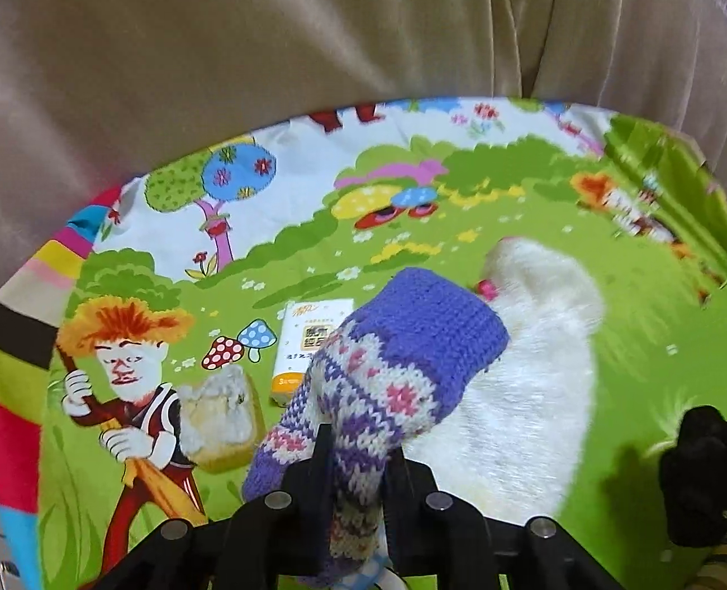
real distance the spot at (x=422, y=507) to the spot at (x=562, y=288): 17.7 centimetres.
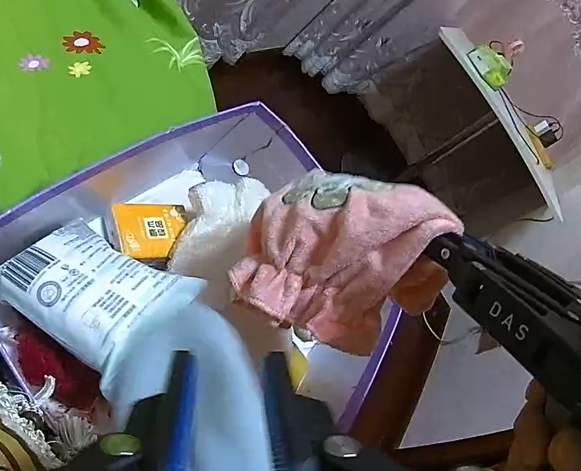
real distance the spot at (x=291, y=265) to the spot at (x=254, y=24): 115.3 centimetres.
